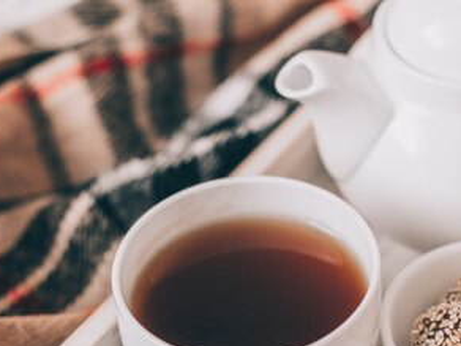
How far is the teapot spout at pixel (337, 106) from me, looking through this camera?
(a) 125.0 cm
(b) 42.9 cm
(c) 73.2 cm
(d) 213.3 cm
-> c
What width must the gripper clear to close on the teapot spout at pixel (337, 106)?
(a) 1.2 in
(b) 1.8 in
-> a
